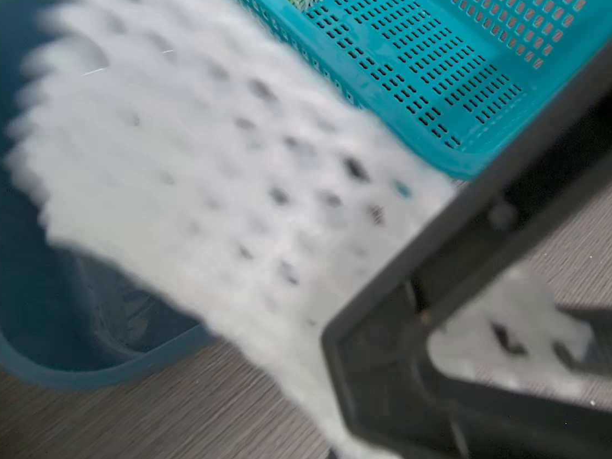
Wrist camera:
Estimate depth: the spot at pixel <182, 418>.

215 mm.

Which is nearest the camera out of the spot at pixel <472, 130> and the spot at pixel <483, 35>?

The spot at pixel <472, 130>.

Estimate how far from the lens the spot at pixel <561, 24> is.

288 mm.

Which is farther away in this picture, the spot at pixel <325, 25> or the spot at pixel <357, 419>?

The spot at pixel <325, 25>.

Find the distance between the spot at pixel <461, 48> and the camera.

338 mm.

